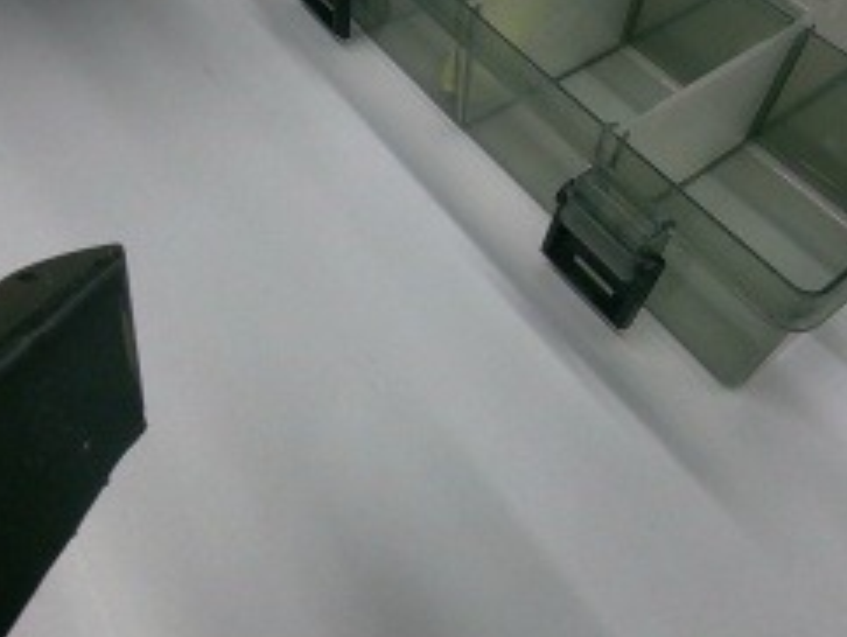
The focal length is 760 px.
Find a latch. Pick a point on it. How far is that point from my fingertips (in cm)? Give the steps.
Where the fingertips would meet: at (499, 270), depth ≈ 11.2 cm
Latch: at (607, 236), depth ≈ 15.7 cm
Ahead = object depth − fingertip depth = 15.7 − 11.2 = 4.5 cm
Right of the fingertips ≈ 2.6 cm
Down from the fingertips ≈ -0.4 cm
Total distance = √(ahead² + right² + down²) = √(4.5² + 2.6² + (-0.4)²) = 5.2 cm
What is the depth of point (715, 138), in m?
0.191
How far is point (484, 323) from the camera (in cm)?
17.5
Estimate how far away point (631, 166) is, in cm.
15.0
